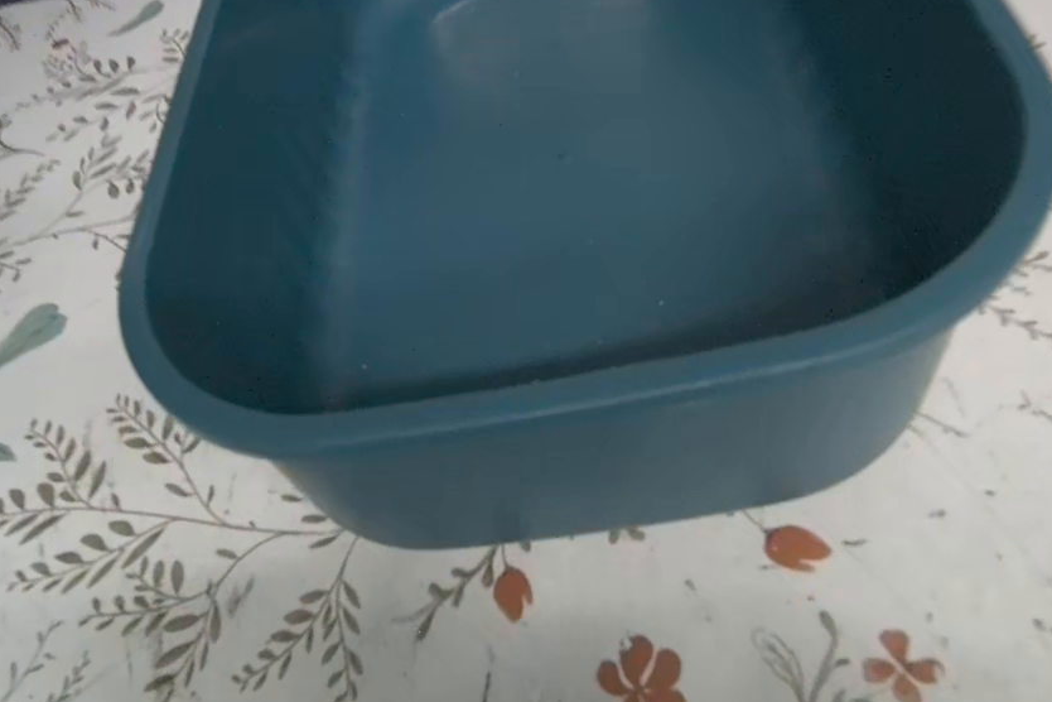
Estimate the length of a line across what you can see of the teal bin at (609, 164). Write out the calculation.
Actual span ≈ 16.3 cm
Edges: (125, 269), (1009, 15)
Span in pixels = √((1009 − 125)² + (269 − 15)²) = 920 px
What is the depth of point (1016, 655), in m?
0.15
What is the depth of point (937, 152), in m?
0.17
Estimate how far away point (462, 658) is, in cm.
17.1
